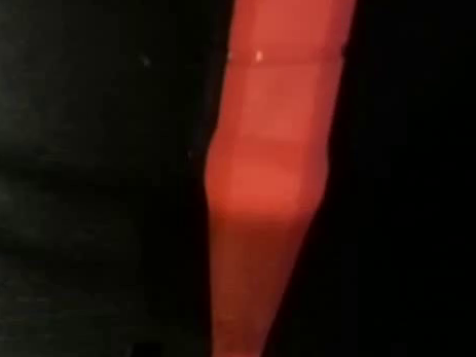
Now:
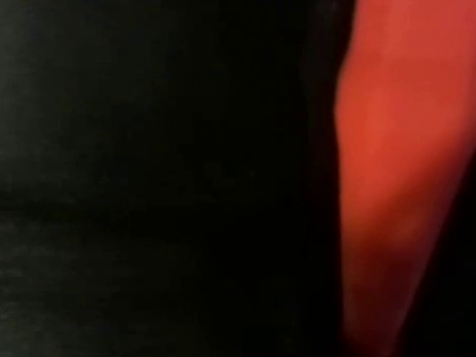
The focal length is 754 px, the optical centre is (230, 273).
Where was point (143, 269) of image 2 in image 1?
out of view
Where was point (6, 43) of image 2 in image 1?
out of view
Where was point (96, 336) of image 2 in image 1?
out of view
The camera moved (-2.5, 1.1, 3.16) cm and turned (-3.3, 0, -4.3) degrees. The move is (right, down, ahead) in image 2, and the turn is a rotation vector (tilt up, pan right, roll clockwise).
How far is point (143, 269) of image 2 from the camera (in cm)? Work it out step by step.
In image 1: out of view, so can't triangulate
Depth by eye ≈ 16.0 cm
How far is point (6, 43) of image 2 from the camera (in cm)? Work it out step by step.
In image 1: out of view, so can't triangulate
Depth by eye ≈ 13.7 cm
